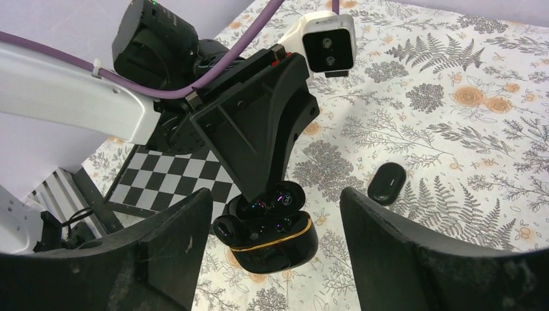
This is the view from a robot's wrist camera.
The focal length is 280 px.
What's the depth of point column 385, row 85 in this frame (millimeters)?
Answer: 491
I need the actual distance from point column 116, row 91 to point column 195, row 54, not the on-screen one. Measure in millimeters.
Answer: 81
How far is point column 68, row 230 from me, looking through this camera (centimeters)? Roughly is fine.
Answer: 52
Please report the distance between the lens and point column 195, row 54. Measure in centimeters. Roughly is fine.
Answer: 26
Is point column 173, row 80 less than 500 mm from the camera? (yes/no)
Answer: yes
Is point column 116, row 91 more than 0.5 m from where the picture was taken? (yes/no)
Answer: no
